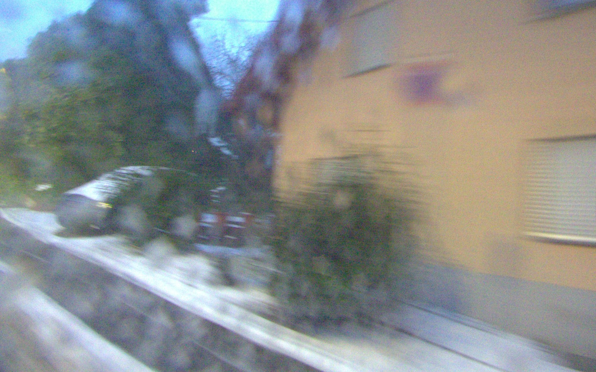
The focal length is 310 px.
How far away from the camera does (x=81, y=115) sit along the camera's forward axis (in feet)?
29.1

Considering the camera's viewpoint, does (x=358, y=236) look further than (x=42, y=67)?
No

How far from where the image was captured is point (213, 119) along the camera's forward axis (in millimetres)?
14305

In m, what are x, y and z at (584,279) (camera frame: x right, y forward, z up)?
(3.28, 3.52, -0.95)

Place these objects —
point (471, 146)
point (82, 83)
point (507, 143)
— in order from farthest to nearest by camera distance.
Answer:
point (82, 83) > point (471, 146) > point (507, 143)

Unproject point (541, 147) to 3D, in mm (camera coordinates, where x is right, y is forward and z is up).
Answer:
(3107, 3928, 577)

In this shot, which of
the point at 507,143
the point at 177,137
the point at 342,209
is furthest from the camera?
the point at 177,137

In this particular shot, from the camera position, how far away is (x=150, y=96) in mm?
10534

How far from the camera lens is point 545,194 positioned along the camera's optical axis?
388 cm

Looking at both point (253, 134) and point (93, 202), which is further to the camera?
point (253, 134)

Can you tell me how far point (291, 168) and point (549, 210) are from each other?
4.58m

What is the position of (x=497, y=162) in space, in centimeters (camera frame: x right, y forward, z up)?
(273, 422, 43)

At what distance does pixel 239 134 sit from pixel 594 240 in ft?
43.3

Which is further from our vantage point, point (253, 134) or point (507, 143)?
point (253, 134)

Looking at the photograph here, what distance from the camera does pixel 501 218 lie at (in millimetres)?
4134

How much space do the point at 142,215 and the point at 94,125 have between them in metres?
5.56

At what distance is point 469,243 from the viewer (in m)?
4.36

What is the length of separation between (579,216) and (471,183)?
3.97ft

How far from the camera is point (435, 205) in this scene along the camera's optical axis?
4.73 meters

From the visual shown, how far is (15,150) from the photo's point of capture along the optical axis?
863 cm

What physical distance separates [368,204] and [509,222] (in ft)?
8.00

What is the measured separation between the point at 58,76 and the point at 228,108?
569 centimetres

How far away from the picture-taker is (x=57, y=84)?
8.64 meters
